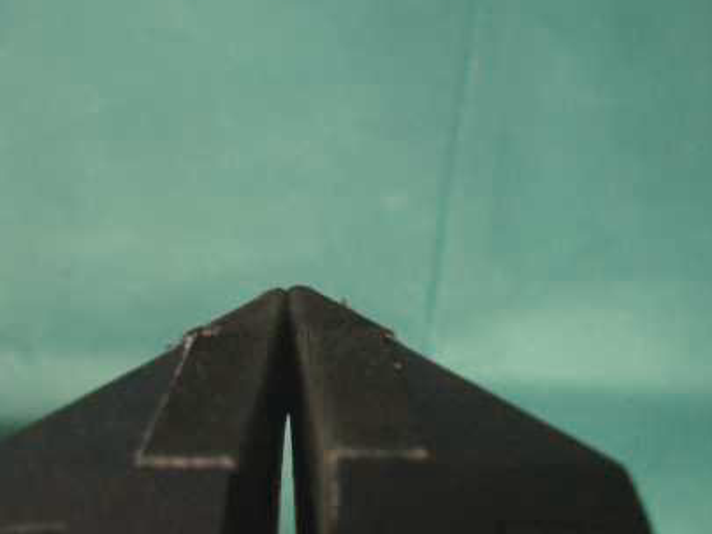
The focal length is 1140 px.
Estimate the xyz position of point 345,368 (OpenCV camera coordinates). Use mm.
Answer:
(-1, 9, 107)

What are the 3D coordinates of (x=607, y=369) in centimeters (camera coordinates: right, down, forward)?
(9.4, 3.9, 43.6)

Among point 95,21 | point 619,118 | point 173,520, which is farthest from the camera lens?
point 619,118

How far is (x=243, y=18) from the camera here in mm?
371

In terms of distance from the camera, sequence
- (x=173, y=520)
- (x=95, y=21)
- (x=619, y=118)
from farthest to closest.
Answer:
1. (x=619, y=118)
2. (x=95, y=21)
3. (x=173, y=520)

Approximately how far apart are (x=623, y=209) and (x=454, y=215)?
65 millimetres

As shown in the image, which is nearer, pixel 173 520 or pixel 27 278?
pixel 173 520

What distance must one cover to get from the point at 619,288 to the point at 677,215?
0.113 feet

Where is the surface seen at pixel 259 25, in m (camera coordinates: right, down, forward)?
(-0.032, -0.079, 0.373)

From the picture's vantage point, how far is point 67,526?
7.6 centimetres

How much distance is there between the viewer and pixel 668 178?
1.397 feet

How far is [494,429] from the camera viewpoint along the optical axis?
92 mm

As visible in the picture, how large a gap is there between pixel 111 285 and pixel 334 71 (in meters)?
0.104

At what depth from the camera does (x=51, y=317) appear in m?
0.376

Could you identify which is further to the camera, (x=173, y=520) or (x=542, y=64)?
(x=542, y=64)

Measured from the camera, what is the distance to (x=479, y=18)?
1.289 feet

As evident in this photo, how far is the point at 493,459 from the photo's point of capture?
8.6cm

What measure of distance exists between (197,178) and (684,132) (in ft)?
0.585

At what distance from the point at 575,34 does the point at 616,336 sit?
0.113 meters

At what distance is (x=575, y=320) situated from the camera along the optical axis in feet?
1.405

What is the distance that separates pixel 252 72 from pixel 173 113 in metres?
0.029

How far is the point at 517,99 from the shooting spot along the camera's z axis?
0.403 m
